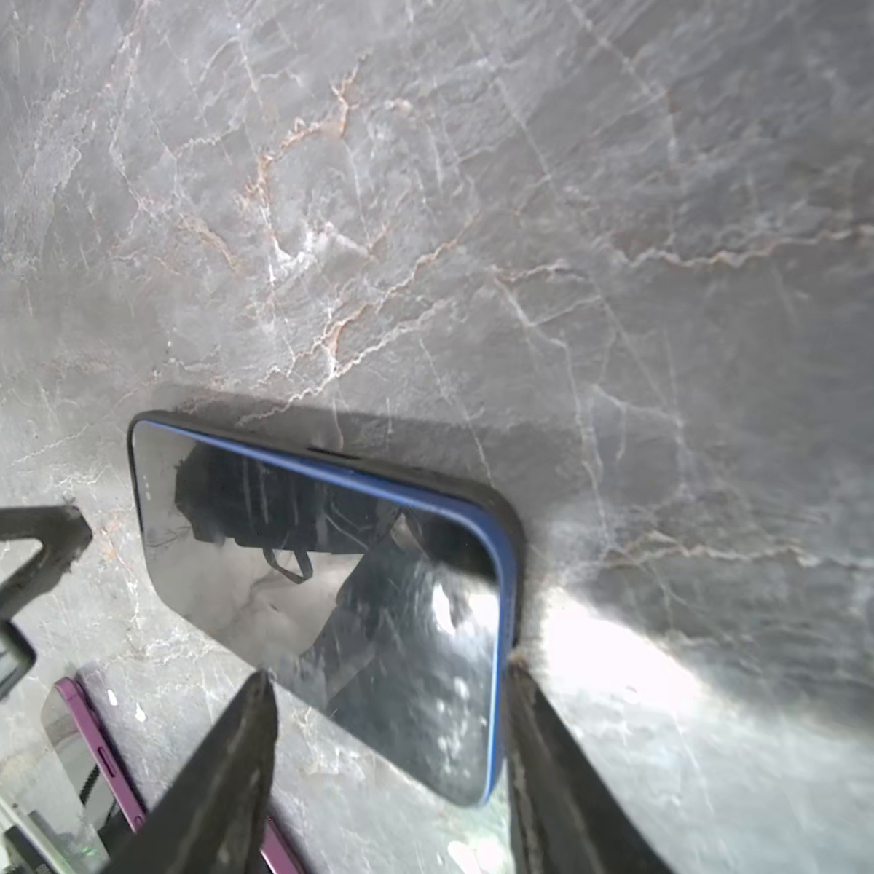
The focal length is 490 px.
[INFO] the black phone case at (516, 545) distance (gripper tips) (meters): 0.04
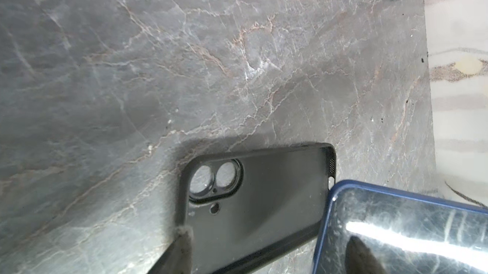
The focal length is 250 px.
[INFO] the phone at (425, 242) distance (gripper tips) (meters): 0.10
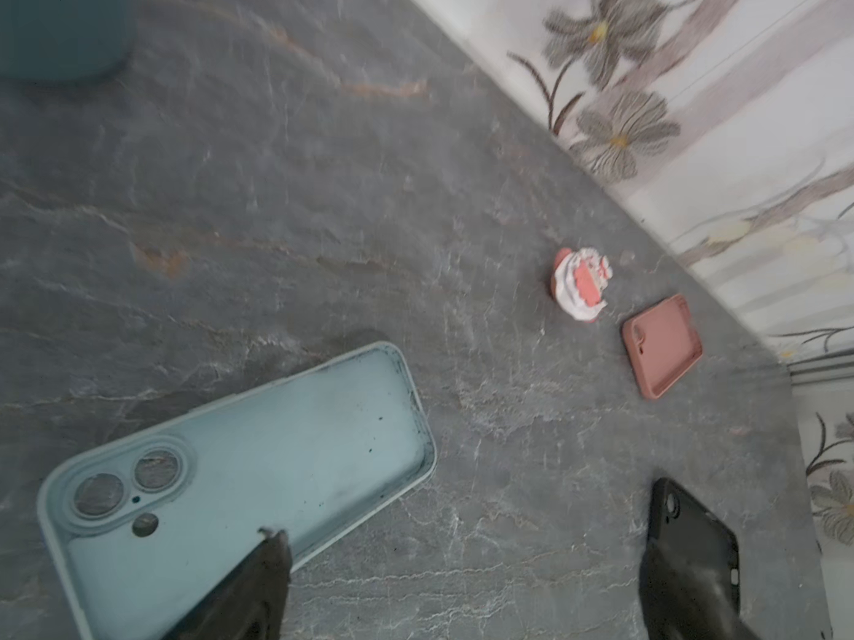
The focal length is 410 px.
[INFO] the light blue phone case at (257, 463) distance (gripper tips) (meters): 0.13
